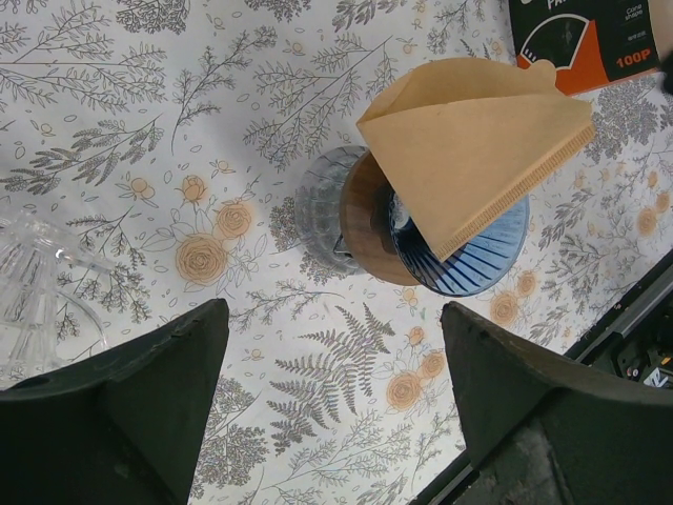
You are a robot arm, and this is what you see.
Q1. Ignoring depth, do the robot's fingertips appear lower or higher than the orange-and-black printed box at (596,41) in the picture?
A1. In the picture, the robot's fingertips appear lower than the orange-and-black printed box at (596,41).

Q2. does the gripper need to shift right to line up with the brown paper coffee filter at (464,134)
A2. Yes

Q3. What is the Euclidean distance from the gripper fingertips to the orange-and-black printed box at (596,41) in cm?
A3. Straight-line range from the fingertips to the orange-and-black printed box at (596,41): 37 centimeters.

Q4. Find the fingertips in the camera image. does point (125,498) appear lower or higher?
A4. In the camera image, point (125,498) appears lower than the fingertips.

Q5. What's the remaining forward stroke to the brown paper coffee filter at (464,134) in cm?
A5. Counting only the direction the gripper points, the brown paper coffee filter at (464,134) is ahead of the jaw tips by 7 centimeters.

